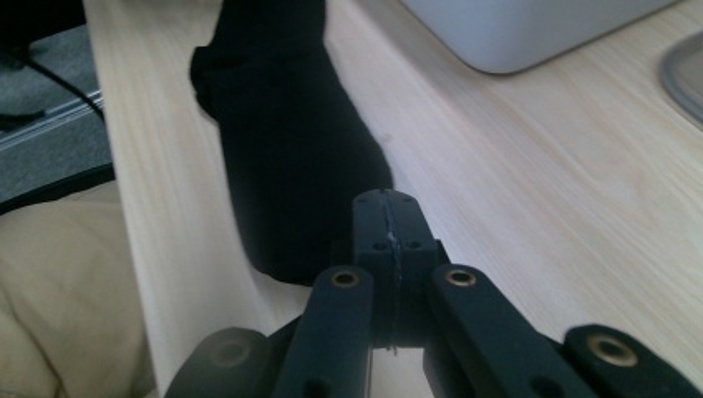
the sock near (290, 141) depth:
20.1 centimeters
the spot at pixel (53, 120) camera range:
119.4 centimeters
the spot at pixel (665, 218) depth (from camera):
17.3 centimeters
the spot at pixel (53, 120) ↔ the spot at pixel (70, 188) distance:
105.8 centimeters
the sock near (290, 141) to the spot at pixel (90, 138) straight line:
125.4 centimeters
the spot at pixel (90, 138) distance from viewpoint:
115.0 centimeters
